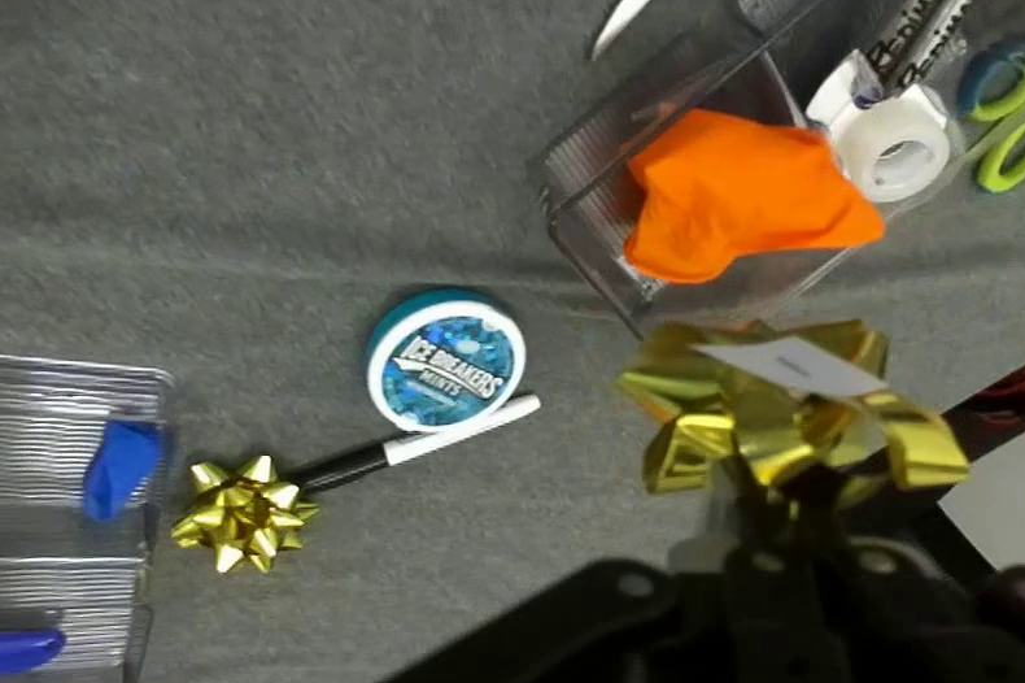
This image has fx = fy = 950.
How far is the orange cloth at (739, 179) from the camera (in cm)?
40.7
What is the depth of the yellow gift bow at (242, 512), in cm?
47.9
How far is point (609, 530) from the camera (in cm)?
62.9
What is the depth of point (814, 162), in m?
0.40
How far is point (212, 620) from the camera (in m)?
0.54
